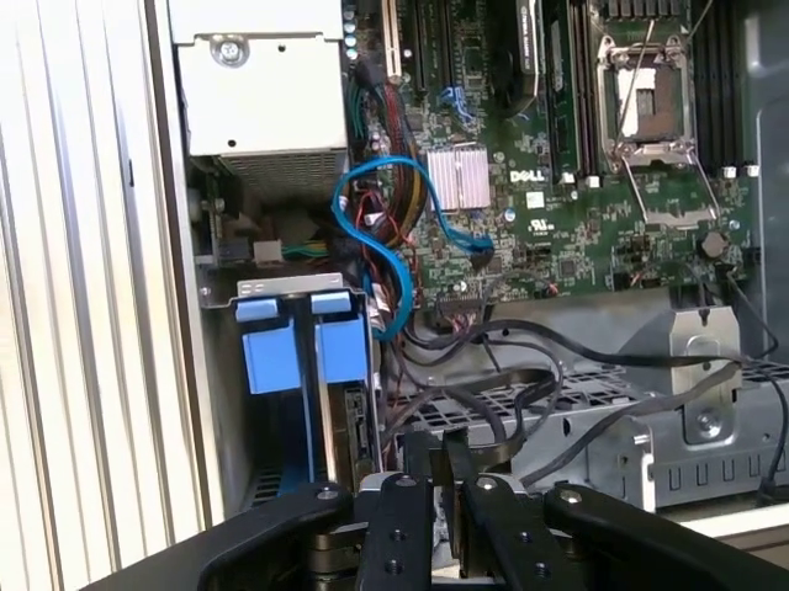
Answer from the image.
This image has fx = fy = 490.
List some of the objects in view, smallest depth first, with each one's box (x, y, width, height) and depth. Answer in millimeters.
- black cable: [751, 363, 38, 143]; 308 mm
- black RAM slot: [407, 0, 21, 94]; 340 mm
- ribbed metal panel: [0, 0, 203, 591]; 343 mm
- black RAM slot: [435, 0, 22, 89]; 343 mm
- silver heatsink: [427, 147, 64, 65]; 348 mm
- black cable: [403, 314, 54, 37]; 350 mm
- black RAM slot: [570, 0, 29, 177]; 355 mm
- black RAM slot: [542, 0, 31, 180]; 356 mm
- green motherboard: [398, 0, 355, 308]; 369 mm
- black RAM slot: [692, 0, 54, 172]; 376 mm

